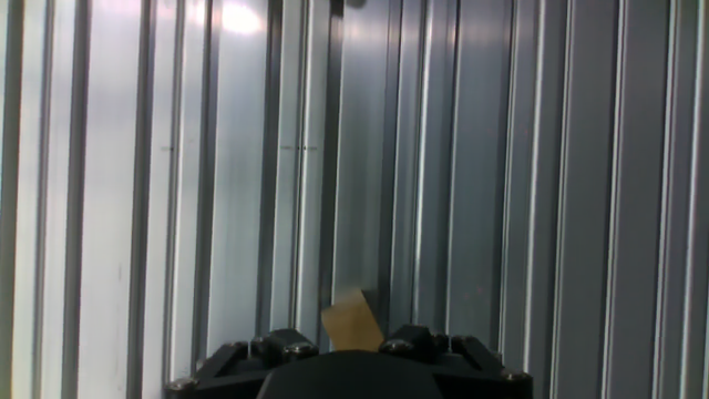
distance from camera to the point at (419, 175)	0.339 m.
depth at the point at (260, 139)	0.328 m.
depth reading for the point at (616, 354)	0.352 m.
line length the point at (616, 354) to the point at (82, 349)	0.358 m.
